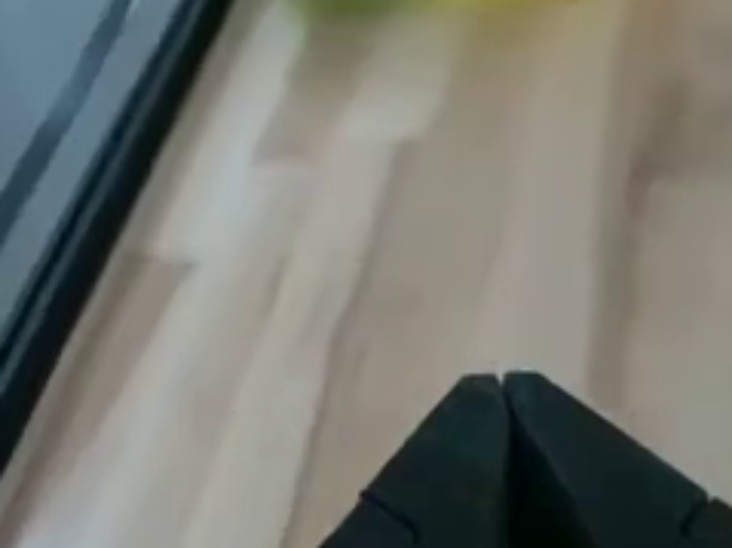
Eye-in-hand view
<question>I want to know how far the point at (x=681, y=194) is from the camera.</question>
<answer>36.7 centimetres</answer>
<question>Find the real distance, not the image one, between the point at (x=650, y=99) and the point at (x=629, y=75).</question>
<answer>1.8 centimetres</answer>
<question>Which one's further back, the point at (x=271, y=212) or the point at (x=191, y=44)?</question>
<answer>the point at (x=191, y=44)</answer>
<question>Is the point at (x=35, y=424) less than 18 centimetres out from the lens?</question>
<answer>no</answer>
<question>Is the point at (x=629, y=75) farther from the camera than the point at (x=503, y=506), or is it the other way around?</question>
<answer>the point at (x=629, y=75)</answer>
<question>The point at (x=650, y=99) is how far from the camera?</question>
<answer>39.7 centimetres</answer>
